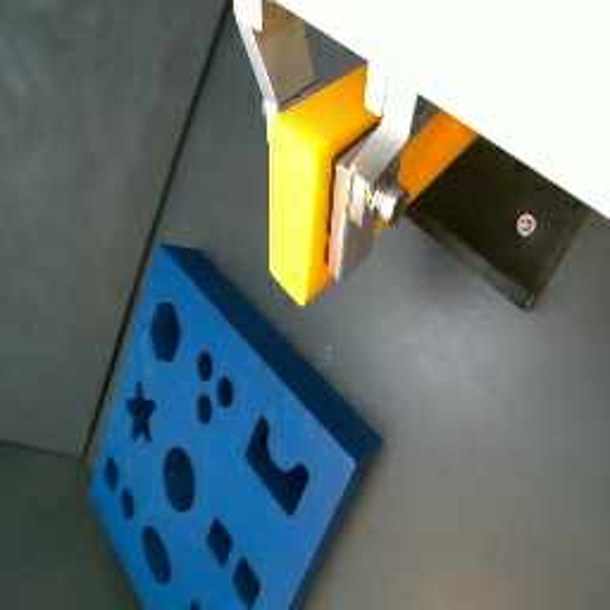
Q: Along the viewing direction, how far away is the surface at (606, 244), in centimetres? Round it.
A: about 21 centimetres
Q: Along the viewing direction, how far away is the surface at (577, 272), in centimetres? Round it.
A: about 21 centimetres
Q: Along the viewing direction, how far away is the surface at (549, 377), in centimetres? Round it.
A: about 22 centimetres
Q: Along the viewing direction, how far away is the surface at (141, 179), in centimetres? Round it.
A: about 39 centimetres
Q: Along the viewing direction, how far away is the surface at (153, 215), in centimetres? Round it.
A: about 41 centimetres
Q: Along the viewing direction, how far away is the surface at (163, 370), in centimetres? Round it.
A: about 33 centimetres
